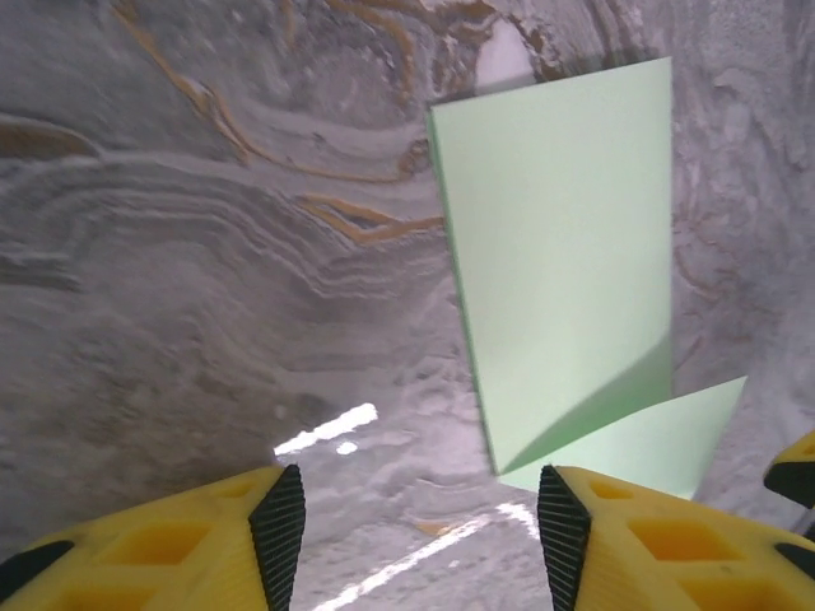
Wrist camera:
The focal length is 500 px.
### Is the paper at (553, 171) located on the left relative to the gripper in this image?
no

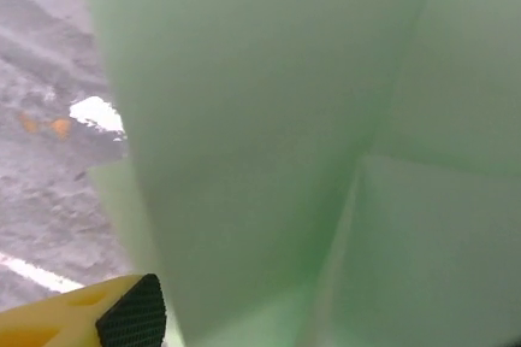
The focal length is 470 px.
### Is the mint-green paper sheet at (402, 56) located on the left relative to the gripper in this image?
no

